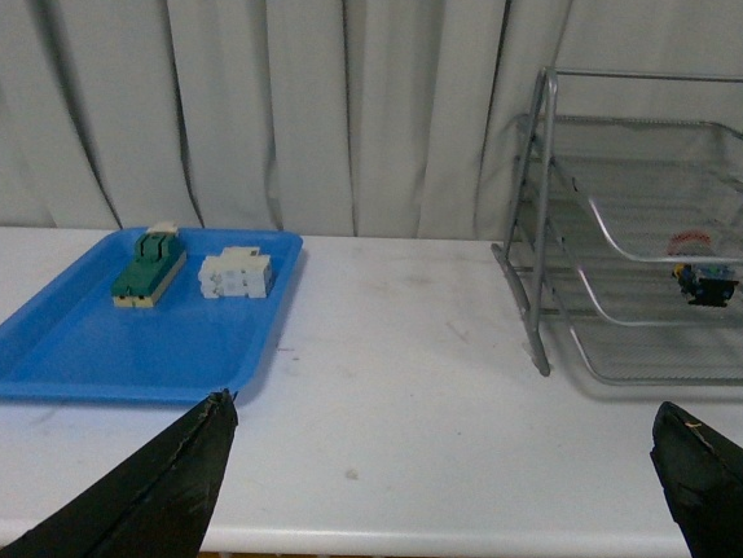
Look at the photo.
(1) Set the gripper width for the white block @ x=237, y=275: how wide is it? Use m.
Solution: Close to 0.083 meters.
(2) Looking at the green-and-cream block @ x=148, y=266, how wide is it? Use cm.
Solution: 5.4 centimeters, roughly.
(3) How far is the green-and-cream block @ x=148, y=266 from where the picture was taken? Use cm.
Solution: Estimated at 62.8 centimeters.
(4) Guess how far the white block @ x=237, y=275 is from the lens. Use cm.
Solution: Somewhere near 61.5 centimeters.
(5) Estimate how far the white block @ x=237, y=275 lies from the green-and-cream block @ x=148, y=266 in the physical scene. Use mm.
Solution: It's about 115 millimeters.
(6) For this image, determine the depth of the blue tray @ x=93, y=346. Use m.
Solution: Close to 0.546 meters.
